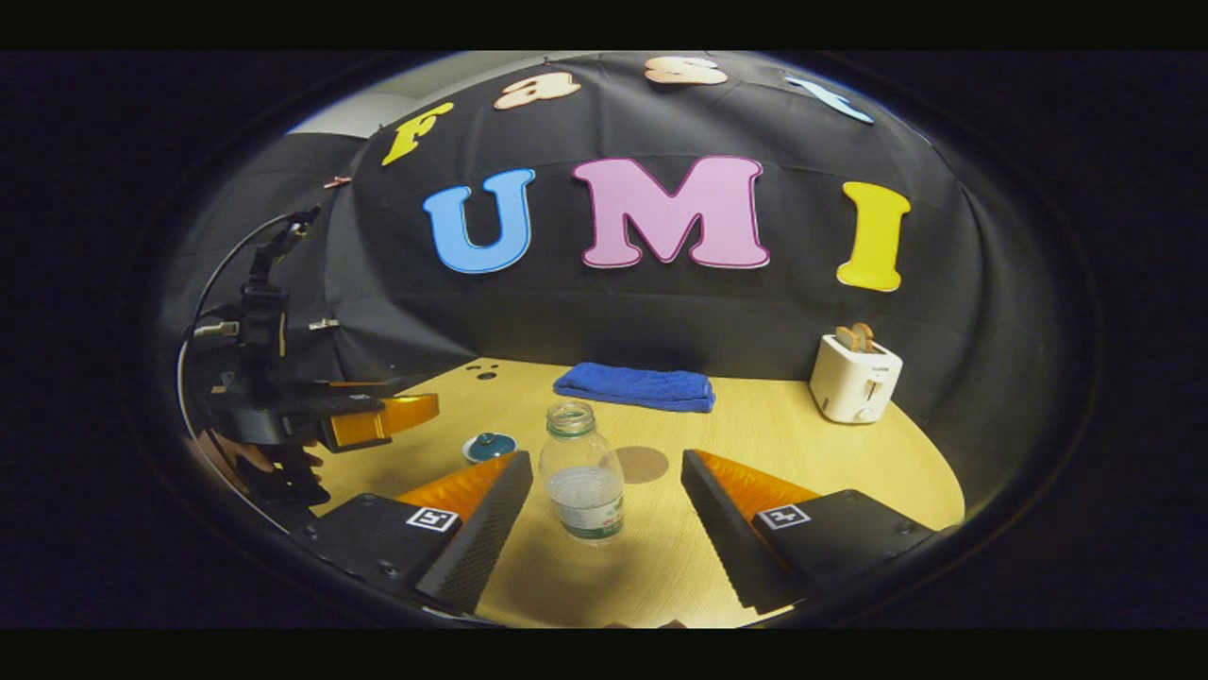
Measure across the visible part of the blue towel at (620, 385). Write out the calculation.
True size: about 34.2 cm
Edges: (557, 380), (713, 394)
Size in the image = sqrt((713 - 557)^2 + (394 - 380)^2) = 157 px
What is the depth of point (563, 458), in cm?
18.8
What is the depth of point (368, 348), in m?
0.618
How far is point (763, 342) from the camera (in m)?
0.542
